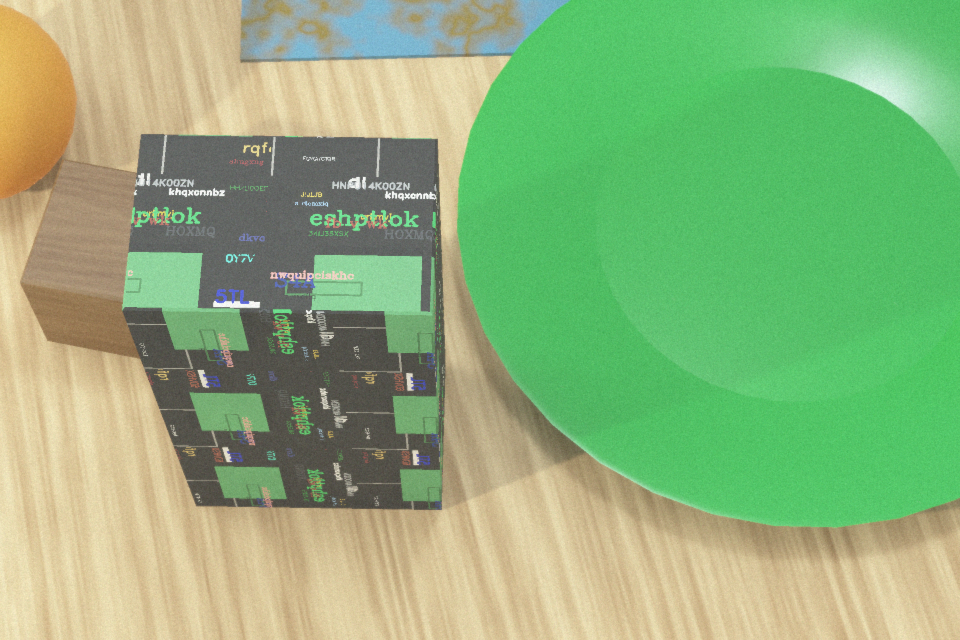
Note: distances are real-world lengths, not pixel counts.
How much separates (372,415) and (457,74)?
21.9cm

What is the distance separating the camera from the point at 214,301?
1.930ft

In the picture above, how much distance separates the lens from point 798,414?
75.2 centimetres

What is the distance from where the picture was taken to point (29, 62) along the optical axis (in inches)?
29.65

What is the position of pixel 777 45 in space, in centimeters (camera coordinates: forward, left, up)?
(82.4, -12.6, 11.6)

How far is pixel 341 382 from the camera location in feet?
2.081

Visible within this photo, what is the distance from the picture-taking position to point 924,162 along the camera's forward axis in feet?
2.632

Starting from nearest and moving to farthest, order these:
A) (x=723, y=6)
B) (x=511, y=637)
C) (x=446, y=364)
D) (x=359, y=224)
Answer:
(x=359, y=224), (x=511, y=637), (x=446, y=364), (x=723, y=6)

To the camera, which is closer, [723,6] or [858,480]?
[858,480]

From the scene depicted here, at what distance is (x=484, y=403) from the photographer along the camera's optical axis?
76.2 centimetres

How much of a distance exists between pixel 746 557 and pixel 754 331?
92mm

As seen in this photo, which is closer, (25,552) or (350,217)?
(350,217)

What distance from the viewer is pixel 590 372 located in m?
0.752

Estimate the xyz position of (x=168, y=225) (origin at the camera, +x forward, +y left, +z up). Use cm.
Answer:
(60.0, 9.6, 2.9)

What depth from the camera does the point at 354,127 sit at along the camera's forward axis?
0.817 m

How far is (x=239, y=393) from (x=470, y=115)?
0.724ft

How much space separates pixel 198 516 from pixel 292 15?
0.751ft
